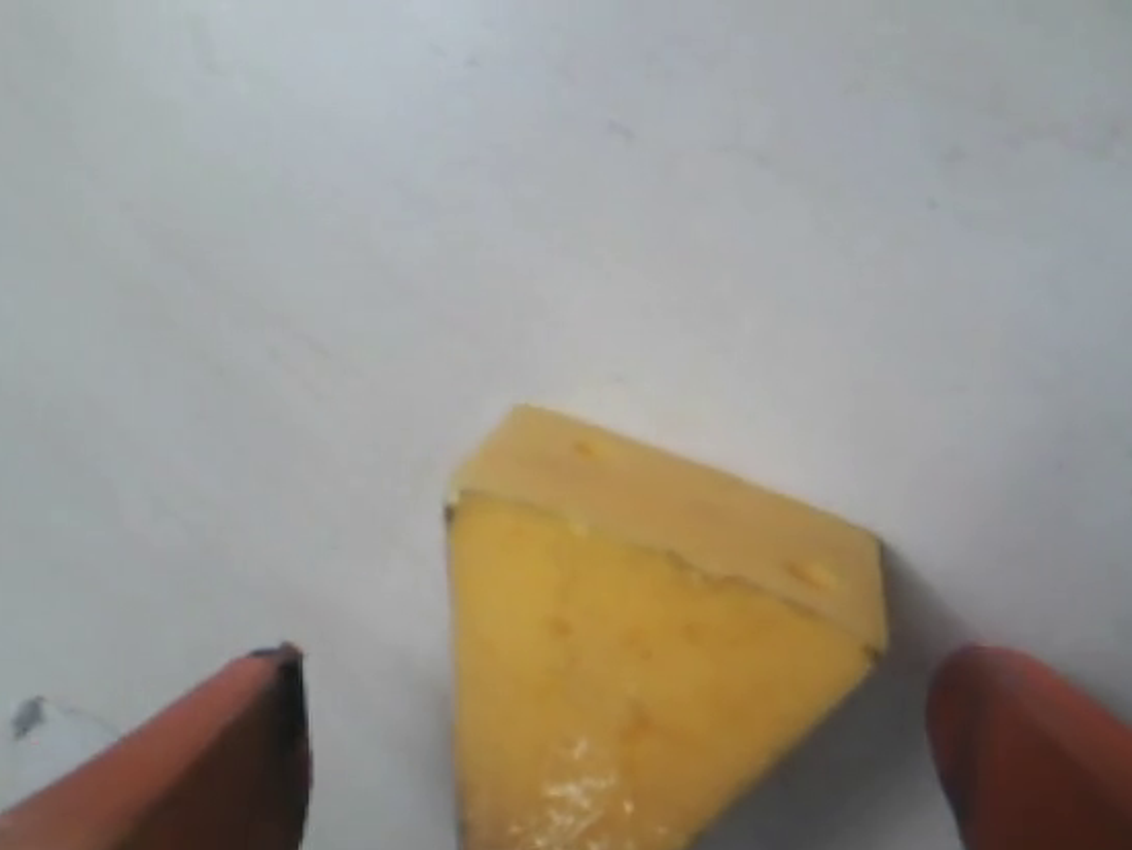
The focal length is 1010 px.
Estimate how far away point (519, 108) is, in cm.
12.9
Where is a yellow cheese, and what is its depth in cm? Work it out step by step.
Location: (659, 616)
Opposite edges: (458, 699), (853, 687)
Apparent size = sqrt((853 - 458)**2 + (699 - 687)**2) = 395 px
Real size ~ 4.2 cm
Distance from the camera = focal length * real size / apparent size = 1010 * 4.2 / 395 = 10.7 cm
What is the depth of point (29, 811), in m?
0.080
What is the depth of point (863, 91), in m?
0.123
